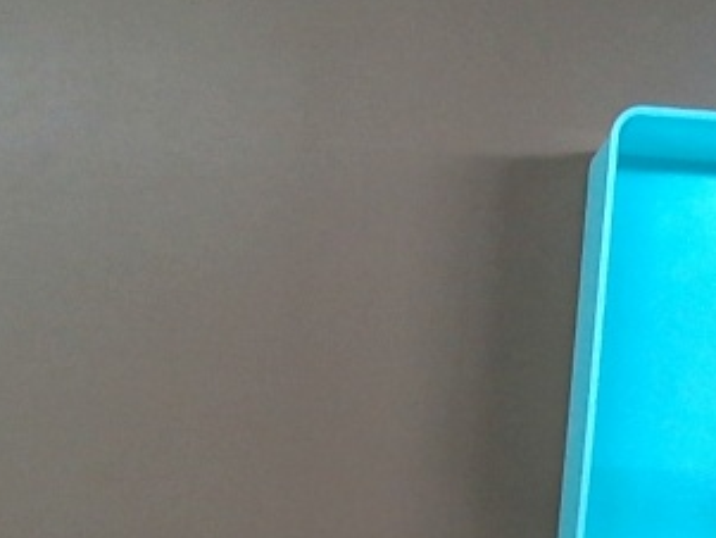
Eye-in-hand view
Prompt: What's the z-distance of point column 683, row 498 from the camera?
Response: 549 millimeters

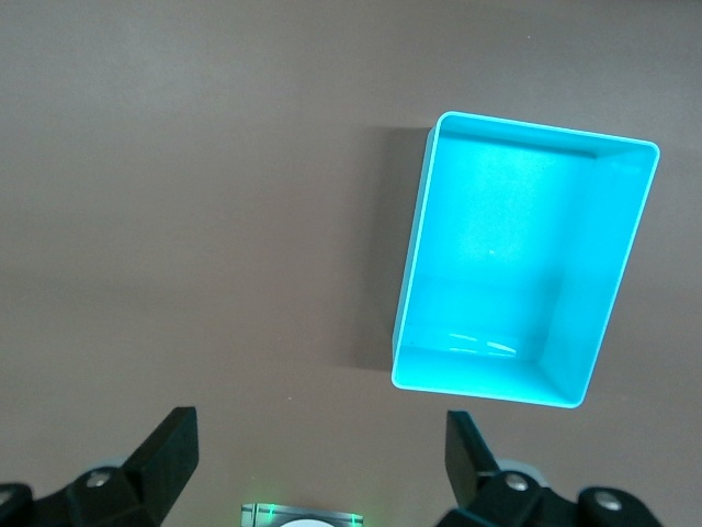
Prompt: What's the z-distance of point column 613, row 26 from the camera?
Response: 506 millimeters

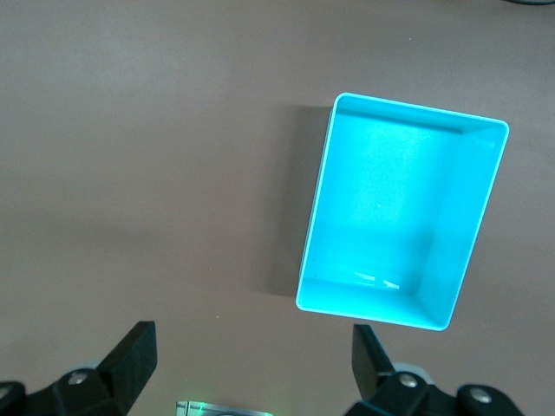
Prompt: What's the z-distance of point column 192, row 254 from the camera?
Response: 597 millimeters

